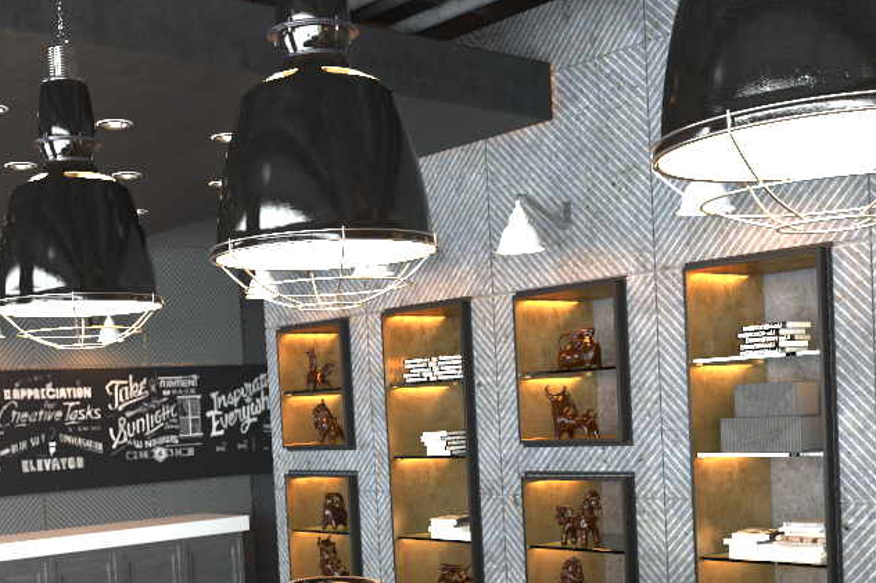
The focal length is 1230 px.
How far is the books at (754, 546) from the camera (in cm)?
582.7
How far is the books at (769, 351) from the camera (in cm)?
569.0
